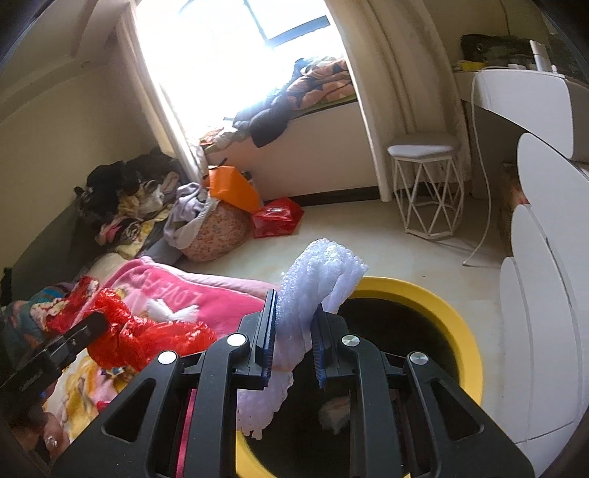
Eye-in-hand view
### is the red bag at (279, 218) thinner than 18 cm across
nope

### which of the red bag at (279, 218) and the yellow bin at (408, 294) does the camera see from farther away
the red bag

